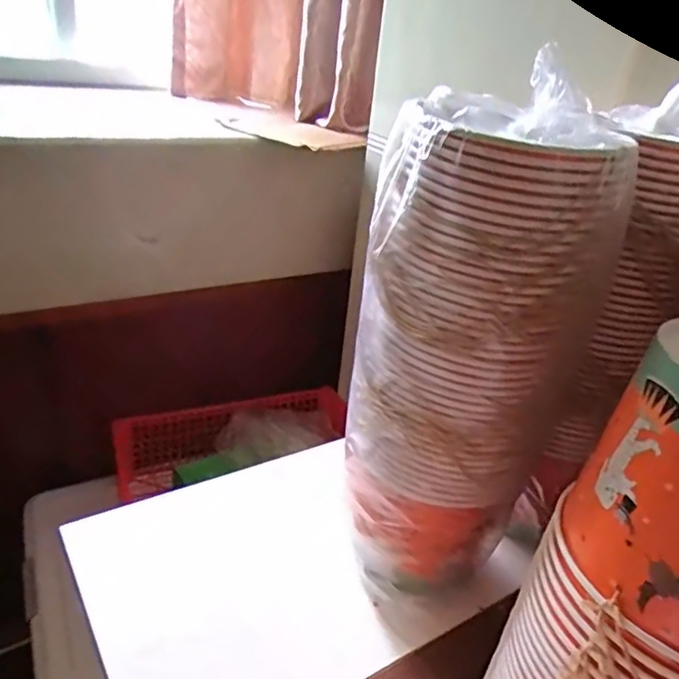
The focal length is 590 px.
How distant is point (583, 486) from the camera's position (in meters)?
0.36

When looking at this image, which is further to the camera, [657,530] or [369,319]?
[369,319]

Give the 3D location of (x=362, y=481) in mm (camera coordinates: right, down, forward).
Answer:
(22, 133, 556)

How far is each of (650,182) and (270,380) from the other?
102.8 centimetres

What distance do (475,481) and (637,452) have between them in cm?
20.3

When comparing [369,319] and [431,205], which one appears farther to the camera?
[369,319]

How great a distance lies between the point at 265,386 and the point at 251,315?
0.23 m

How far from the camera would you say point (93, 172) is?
82.4 centimetres

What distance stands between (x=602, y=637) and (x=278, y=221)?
106.4cm

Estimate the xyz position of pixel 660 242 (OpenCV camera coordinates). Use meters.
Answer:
(0.261, -0.079, 0.481)

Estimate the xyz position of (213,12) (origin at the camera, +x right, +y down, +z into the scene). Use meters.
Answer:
(-0.365, -0.949, 1.715)

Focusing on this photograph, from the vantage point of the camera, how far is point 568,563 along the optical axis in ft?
1.16

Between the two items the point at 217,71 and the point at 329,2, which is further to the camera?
the point at 217,71

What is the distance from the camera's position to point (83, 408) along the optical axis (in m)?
1.08

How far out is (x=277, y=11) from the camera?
1655 mm

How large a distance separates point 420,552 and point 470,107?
39.6cm

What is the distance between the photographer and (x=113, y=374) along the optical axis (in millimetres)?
1091

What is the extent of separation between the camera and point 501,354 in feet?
1.44

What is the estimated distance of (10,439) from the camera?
1025 millimetres

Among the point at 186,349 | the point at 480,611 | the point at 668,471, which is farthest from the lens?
the point at 186,349

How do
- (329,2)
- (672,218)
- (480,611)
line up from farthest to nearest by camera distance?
(329,2) → (480,611) → (672,218)

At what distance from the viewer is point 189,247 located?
1142 mm

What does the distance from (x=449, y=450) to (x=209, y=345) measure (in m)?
0.82
